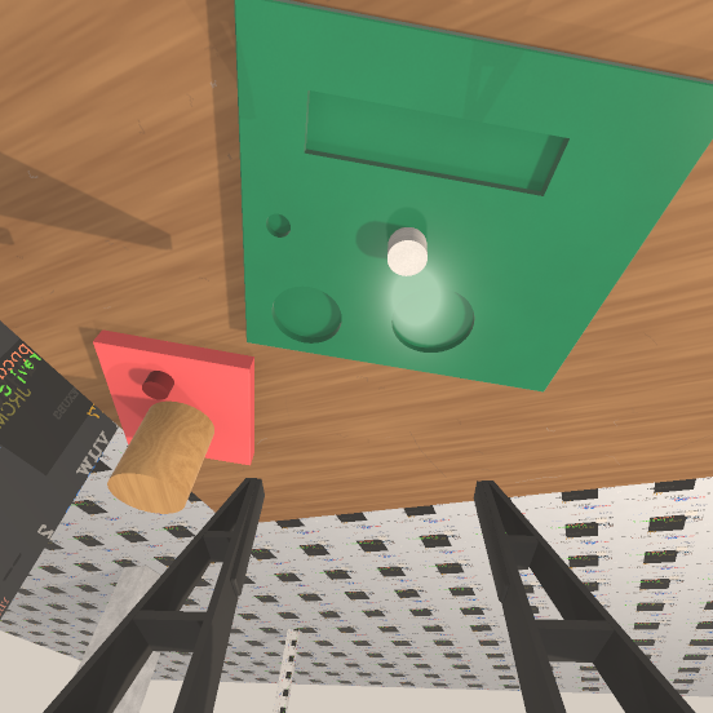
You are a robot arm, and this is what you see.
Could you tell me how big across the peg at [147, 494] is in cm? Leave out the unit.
4
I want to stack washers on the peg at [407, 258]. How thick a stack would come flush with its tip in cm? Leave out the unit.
1
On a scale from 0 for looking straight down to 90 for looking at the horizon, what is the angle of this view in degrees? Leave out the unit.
43
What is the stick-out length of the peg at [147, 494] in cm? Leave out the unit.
5
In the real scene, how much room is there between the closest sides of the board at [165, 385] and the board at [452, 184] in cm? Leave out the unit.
2
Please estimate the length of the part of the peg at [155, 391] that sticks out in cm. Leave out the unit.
1
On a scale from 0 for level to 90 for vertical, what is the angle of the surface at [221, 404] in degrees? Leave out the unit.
0
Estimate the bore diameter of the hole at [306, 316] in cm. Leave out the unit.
4
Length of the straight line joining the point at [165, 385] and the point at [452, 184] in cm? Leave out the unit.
19
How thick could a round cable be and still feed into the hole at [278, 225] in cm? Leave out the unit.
1
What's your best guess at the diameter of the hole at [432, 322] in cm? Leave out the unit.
4
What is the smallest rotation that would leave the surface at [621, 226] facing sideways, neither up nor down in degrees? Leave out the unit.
90
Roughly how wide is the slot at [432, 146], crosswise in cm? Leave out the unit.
2
